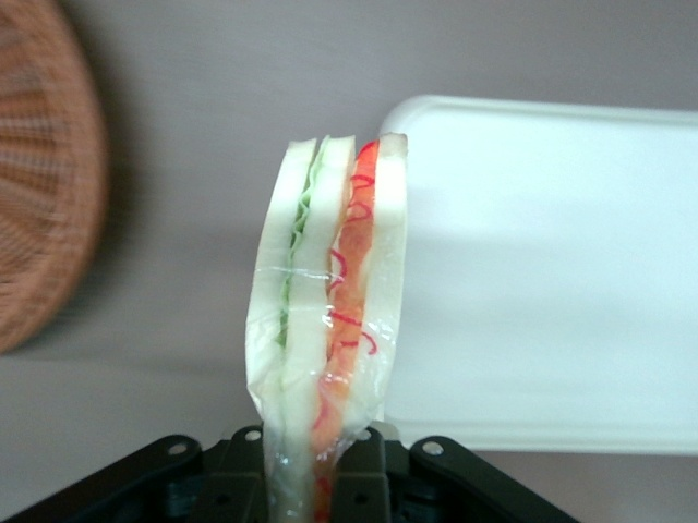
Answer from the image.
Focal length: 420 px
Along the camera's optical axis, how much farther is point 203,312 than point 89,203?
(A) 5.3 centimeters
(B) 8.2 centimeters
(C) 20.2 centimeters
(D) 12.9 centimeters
B
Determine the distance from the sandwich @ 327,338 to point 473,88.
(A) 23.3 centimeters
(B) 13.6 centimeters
A
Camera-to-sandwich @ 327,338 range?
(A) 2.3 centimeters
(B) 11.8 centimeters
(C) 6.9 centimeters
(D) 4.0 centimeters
B
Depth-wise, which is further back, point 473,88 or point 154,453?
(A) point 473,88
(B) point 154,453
A
